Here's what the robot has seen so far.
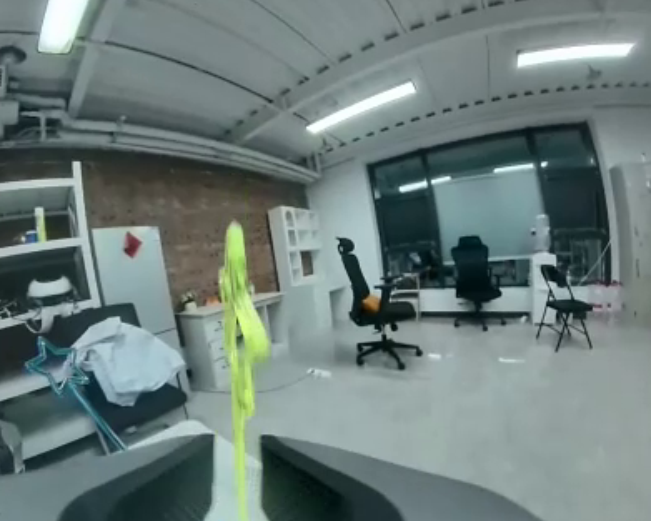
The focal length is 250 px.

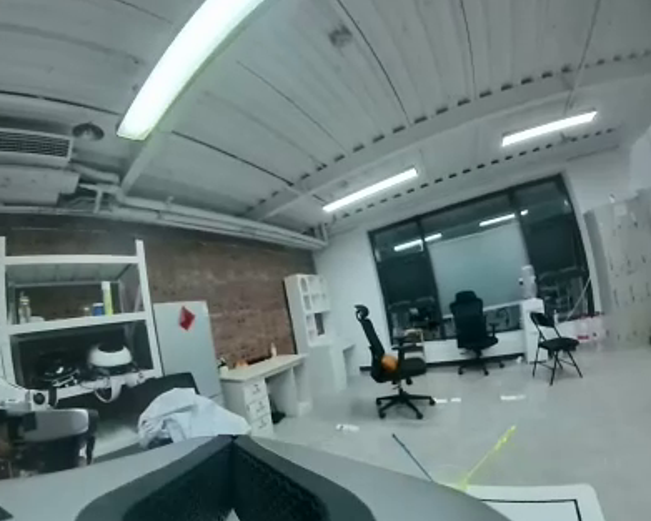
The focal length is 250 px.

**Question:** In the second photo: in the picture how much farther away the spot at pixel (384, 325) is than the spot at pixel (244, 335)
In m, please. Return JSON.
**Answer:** {"value_m": 1.53}

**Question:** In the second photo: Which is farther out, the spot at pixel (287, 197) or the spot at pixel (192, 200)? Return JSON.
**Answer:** {"value": "spot at pixel (287, 197)"}

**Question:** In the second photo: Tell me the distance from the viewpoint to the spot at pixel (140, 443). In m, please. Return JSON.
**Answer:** {"value_m": 0.87}

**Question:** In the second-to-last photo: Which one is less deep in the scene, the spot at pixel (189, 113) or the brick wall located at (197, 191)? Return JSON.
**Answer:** {"value": "spot at pixel (189, 113)"}

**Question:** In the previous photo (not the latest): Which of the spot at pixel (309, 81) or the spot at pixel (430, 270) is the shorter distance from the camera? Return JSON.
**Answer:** {"value": "spot at pixel (309, 81)"}

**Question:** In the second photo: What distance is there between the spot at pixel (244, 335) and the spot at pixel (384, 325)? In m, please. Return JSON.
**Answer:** {"value_m": 2.60}

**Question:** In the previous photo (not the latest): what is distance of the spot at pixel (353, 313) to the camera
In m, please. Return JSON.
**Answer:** {"value_m": 2.42}

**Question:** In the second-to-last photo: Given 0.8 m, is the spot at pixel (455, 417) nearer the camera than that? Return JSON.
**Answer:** {"value": false}

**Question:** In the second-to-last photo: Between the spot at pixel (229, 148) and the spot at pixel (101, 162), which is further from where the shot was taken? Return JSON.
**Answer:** {"value": "spot at pixel (229, 148)"}

